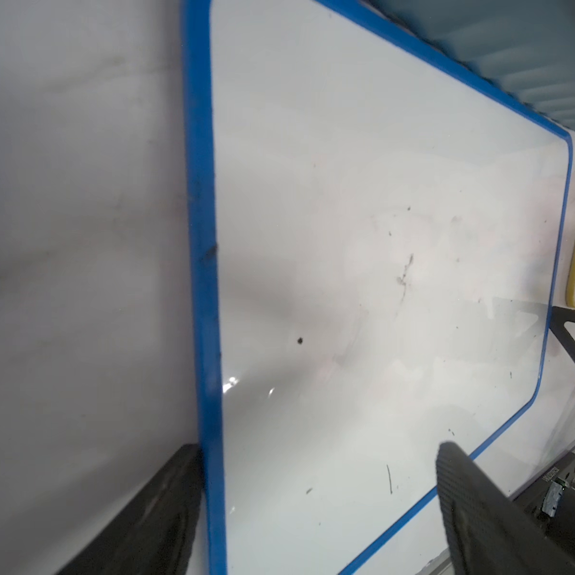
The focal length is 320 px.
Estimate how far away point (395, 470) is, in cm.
17.5
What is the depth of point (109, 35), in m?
0.074
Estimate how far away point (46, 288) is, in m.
0.075
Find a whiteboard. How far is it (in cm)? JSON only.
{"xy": [363, 248], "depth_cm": 13.3}
